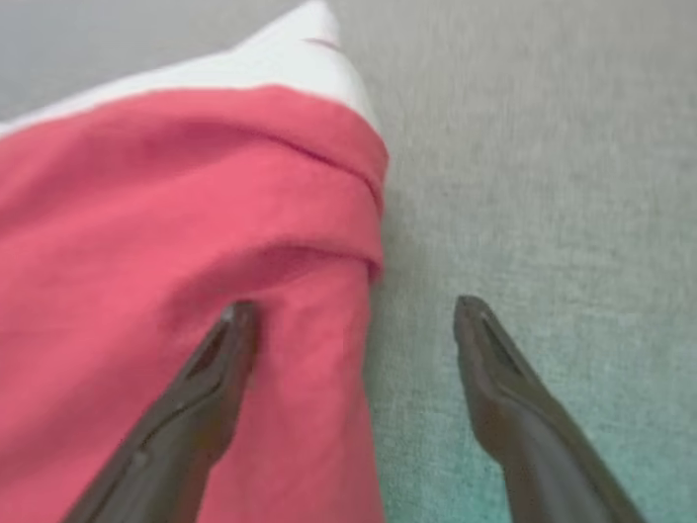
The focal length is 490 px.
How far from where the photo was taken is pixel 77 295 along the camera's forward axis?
0.12 metres

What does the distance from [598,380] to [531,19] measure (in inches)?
5.97

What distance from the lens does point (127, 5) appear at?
0.937ft

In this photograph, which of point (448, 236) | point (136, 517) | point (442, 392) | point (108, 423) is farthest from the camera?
point (448, 236)

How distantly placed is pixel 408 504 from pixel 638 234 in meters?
0.10

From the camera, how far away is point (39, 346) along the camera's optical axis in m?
0.11

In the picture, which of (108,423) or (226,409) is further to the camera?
(108,423)

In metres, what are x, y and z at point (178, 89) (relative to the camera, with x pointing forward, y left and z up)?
(0.122, 0.043, 0.043)

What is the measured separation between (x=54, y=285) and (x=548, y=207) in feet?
0.45

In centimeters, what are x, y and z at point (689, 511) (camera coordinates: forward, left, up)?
(10.4, -7.5, -5.5)

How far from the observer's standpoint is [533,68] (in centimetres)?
18.3

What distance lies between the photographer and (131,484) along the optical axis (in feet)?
0.21

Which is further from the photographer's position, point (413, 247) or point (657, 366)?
point (413, 247)

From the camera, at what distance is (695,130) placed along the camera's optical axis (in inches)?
6.06

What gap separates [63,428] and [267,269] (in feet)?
0.19

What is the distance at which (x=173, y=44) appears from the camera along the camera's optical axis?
0.810 ft

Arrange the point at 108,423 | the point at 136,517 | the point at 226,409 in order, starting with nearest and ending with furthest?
the point at 136,517, the point at 226,409, the point at 108,423

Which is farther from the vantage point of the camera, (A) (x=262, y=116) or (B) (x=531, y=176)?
(B) (x=531, y=176)

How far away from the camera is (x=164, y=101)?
121 mm

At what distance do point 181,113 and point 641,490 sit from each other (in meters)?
0.14

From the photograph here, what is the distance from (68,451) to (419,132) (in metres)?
0.14

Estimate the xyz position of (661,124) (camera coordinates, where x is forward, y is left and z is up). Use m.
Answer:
(0.158, -0.102, 0.045)

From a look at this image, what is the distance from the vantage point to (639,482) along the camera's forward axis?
108 mm
